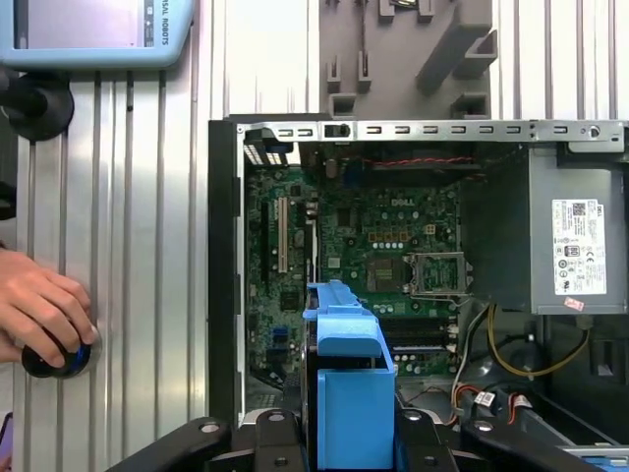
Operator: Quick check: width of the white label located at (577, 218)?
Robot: Approximately 4.2 cm.
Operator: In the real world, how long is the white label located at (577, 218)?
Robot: Approximately 7.7 cm.
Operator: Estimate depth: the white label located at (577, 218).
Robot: Approximately 31.5 cm.
